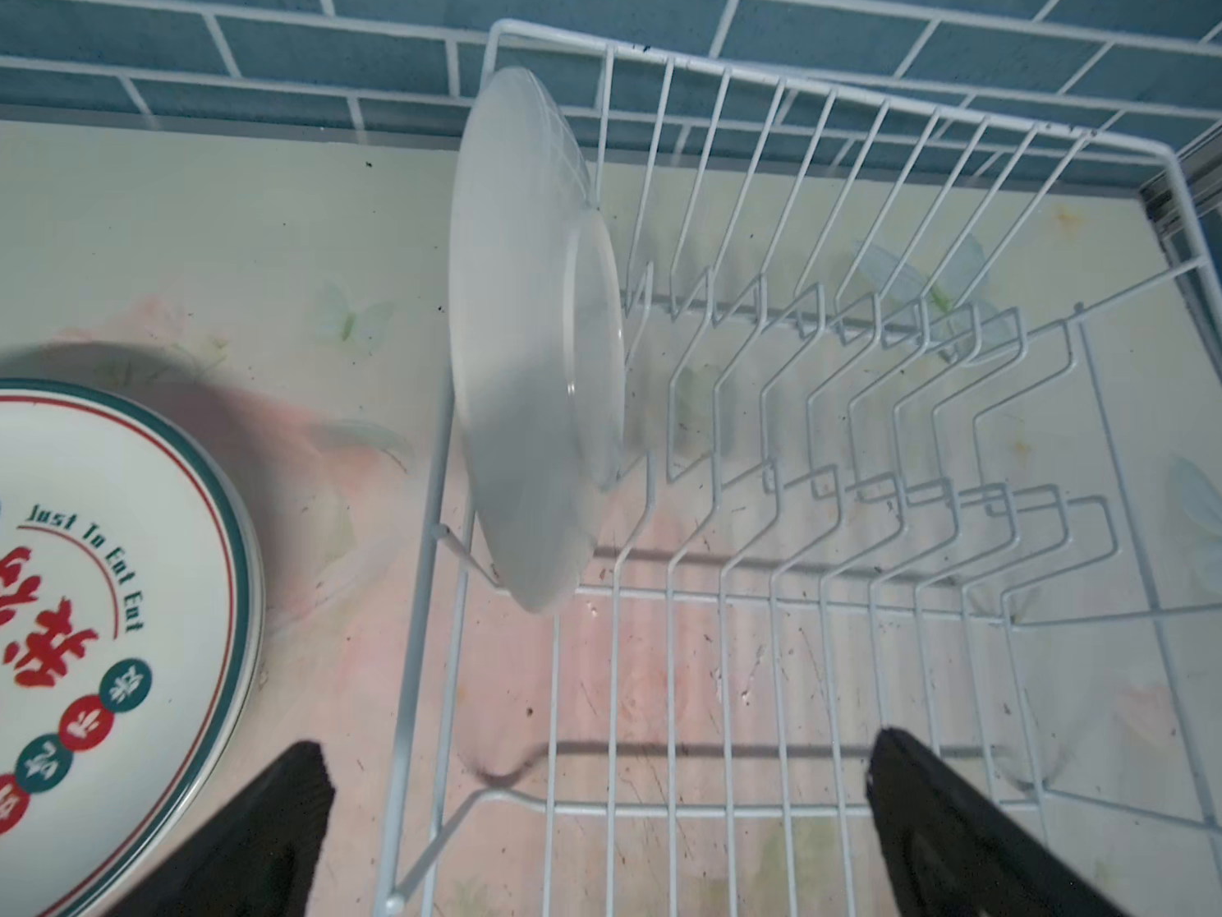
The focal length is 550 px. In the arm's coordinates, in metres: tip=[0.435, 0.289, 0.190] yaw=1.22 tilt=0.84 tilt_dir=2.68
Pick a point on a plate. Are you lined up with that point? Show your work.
Plate: at (531, 278)
Going straight down, the gripper lands at: (538, 710)
Offset right in the picture ≈ -0.011 m
Offset up in the picture ≈ 0.112 m
Picture right, in the arm's axes = (cos(yaw), sin(yaw)) = (cos(1.22), sin(1.22)) = (0.344, 0.939)
Picture up, in the arm's axes = (-sin(yaw), cos(yaw)) = (-0.939, 0.344)
Move = offset right × picture right + offset up × picture up = -0.011 × (0.344, 0.939) + 0.112 × (-0.939, 0.344) = (-0.109, 0.028) m
Target = tip + move = (0.435, 0.289) + (-0.109, 0.028) = (0.326, 0.317) m
Length of the move = √((-0.109)² + 0.028²) = 0.113 m
Lined up (within 0.02 m)? 0.113 ≥ 0.02, so no
